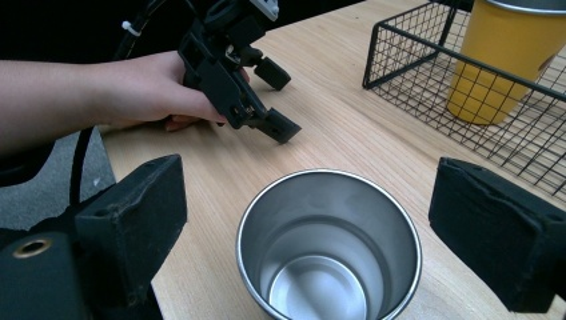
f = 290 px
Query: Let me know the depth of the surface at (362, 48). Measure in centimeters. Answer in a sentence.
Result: The distance from the camera to the surface at (362, 48) is 42.4 centimeters.
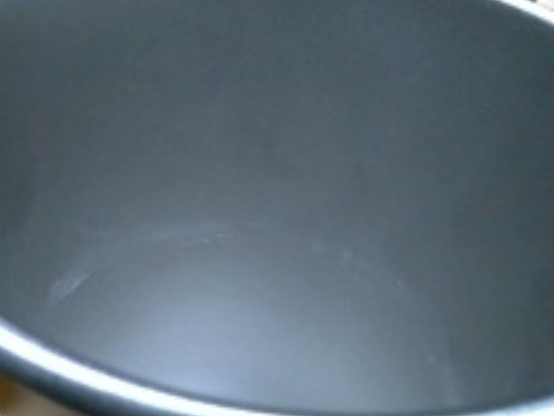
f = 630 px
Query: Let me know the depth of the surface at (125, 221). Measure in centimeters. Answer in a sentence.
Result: The distance from the camera to the surface at (125, 221) is 10.5 centimeters.
